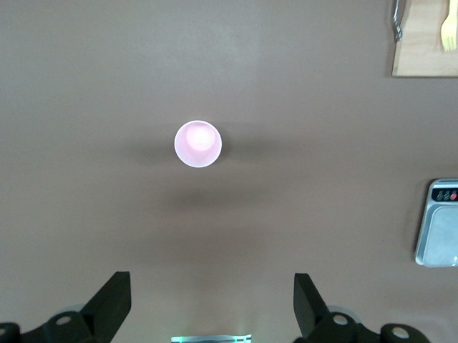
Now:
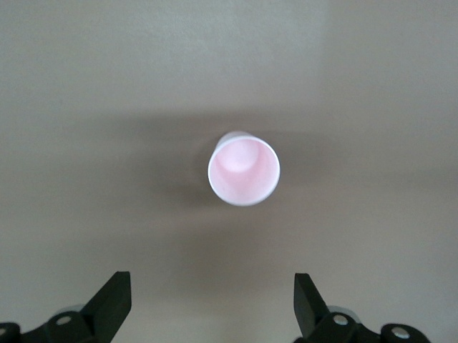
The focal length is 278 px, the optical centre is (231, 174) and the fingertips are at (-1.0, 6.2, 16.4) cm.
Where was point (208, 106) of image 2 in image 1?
[180, 104]
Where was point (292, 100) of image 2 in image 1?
[238, 100]
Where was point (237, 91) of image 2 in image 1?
[199, 94]
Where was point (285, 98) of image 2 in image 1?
[233, 98]
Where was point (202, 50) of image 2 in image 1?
[175, 66]
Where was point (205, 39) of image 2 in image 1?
[178, 59]
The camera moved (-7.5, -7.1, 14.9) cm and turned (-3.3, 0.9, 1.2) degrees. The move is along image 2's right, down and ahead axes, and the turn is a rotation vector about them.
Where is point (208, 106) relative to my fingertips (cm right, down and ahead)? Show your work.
Same point in image 1: (180, 104)
Lens distortion: small
Without the rotation = (180, 104) rotated by (3.3, -0.9, -1.2) degrees = (173, 88)
Parallax in x = 173 - 208 = -35 px
Pixels from centre = 173 - 231 = -58 px
Depth = (focal length * move right - pixels from centre * move ahead) / parallax = (278 * (-7.5) - (-58) * 14.9) / (-35) = (-2085 - (-864.2)) / (-35) = -1220.8 / (-35) = 34.9 cm
Right of the camera = (x - centre x) * depth / focal length = (208 - 231) * 34.9 / 278 = -2.9 cm
Down from the camera = (y - centre y) * depth / focal length = (106 - 174) * 34.9 / 278 = -8.5 cm
From the fingertips = (right, down, depth) - fingertips = (-2.9, -8.5, 34.9) - (-1.0, 6.2, 16.4) = (-1.9, -14.7, 18.5) cm
Is that point where the fingertips would close? no
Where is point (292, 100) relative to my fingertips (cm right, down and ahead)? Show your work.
Same point in image 1: (238, 100)
Lens distortion: small
Without the rotation = (238, 100) rotated by (3.3, -0.9, -1.2) degrees = (232, 82)
Parallax in x = 232 - 292 = -60 px
Pixels from centre = 232 - 231 = 1 px
Depth = (focal length * move right - pixels from centre * move ahead) / parallax = (278 * (-7.5) - 1 * 14.9) / (-60) = (-2085 - 14.9) / (-60) = -2099.9 / (-60) = 35.0 cm
Right of the camera = (x - centre x) * depth / focal length = (292 - 231) * 35.0 / 278 = 7.7 cm
Down from the camera = (y - centre y) * depth / focal length = (100 - 174) * 35.0 / 278 = -9.3 cm
From the fingertips = (right, down, depth) - fingertips = (7.7, -9.3, 35.0) - (-1.0, 6.2, 16.4) = (8.7, -15.5, 18.6) cm
Is that point where the fingertips would close? no
